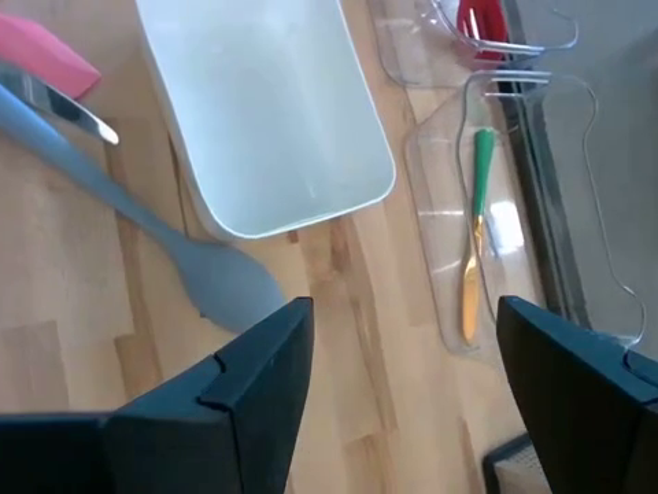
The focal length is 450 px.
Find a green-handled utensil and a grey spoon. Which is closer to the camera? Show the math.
Green-handled utensil: pixel (483, 142), depth ≈ 48.0 cm
Grey spoon: pixel (233, 292), depth ≈ 34.2 cm
Compare the depths: 34.2 < 48.0
Closer to the camera: grey spoon
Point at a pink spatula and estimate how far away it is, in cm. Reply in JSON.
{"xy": [21, 41], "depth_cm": 29.5}
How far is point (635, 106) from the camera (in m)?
2.173
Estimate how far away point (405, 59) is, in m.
0.455
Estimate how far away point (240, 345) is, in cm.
7.8
